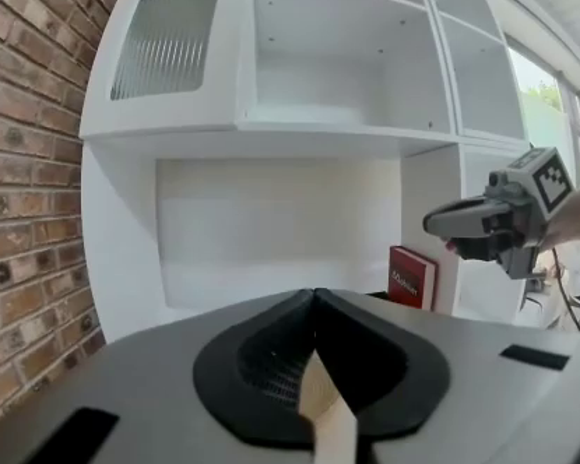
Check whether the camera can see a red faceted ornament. No
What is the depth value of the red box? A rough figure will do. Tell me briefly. In this image, the depth of the red box is roughly 446 mm.
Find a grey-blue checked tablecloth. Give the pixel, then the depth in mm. I don't see the grey-blue checked tablecloth anywhere in the frame.
